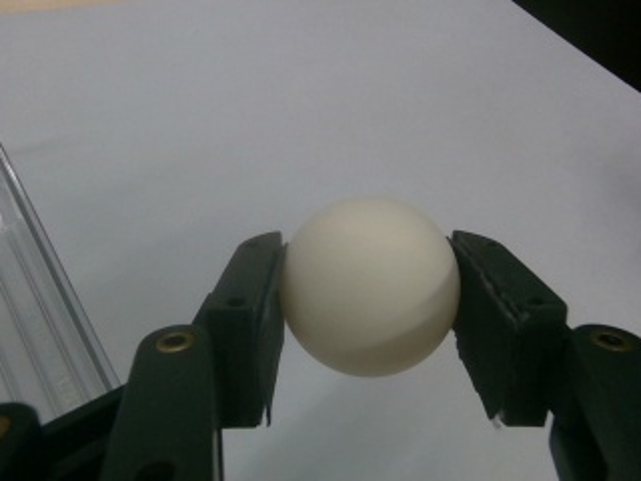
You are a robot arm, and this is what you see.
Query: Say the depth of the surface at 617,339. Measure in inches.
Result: ~3 inches
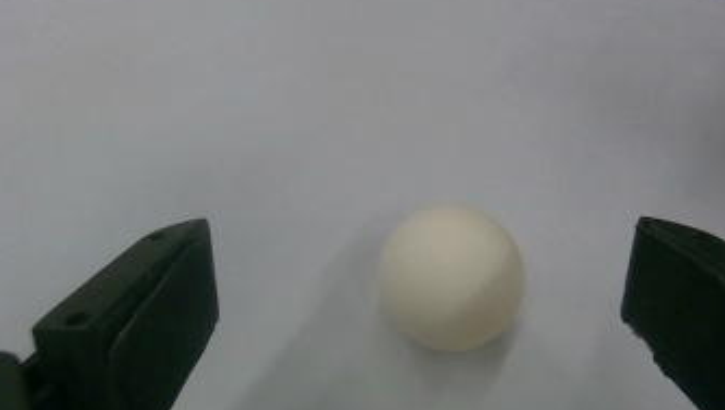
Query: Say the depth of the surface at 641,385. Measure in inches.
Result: ~5 inches
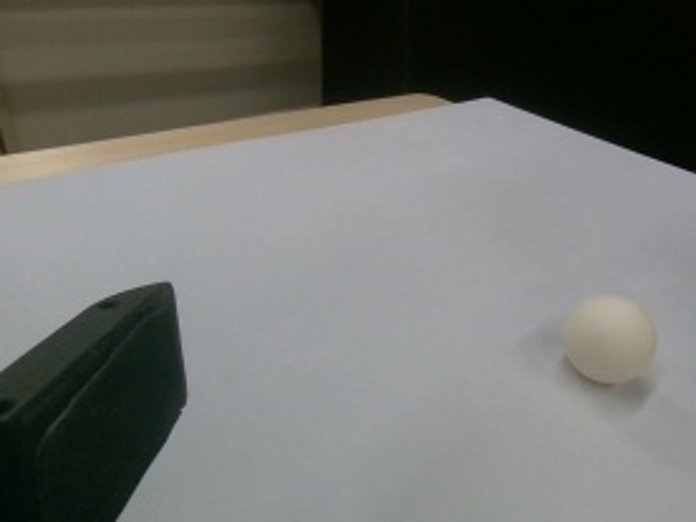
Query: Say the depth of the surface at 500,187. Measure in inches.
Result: ~17 inches
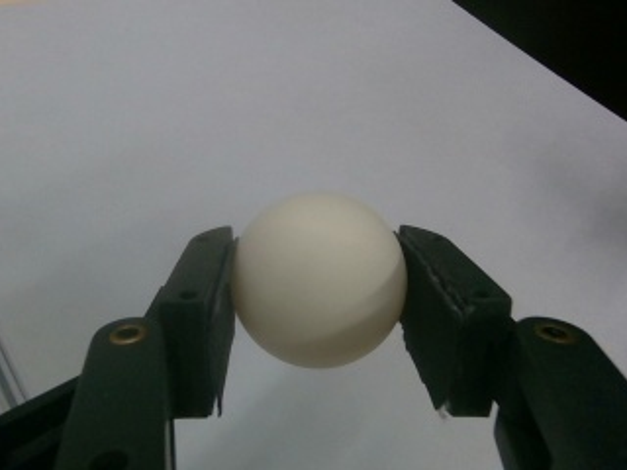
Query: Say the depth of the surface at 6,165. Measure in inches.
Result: ~8 inches
